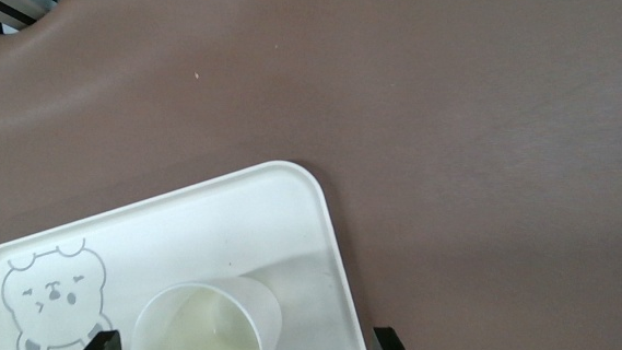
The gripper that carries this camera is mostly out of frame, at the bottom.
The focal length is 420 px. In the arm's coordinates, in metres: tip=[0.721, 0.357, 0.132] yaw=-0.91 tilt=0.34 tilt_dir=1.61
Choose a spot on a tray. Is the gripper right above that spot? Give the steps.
Tray: pixel (294, 214)
Going straight down, the gripper lands at: (311, 282)
Gap right in the image: about -0.011 m
Gap up in the image: about 0.048 m
Image right, in the arm's axes = (cos(yaw), sin(yaw)) = (cos(-0.91), sin(-0.91)) = (0.614, -0.790)
Image up, in the arm's axes = (-sin(yaw), cos(yaw)) = (0.790, 0.614)
Move = gap right * image right + gap up * image up = -0.011 * (0.614, -0.790) + 0.048 * (0.790, 0.614) = (0.031, 0.038) m
Target = tip + move = (0.721, 0.357) + (0.031, 0.038) = (0.752, 0.395) m
Length of the move = sqrt(0.031^2 + 0.038^2) = 0.049 m
Lined up (within 0.02 m)? 0.049 >= 0.02, so no
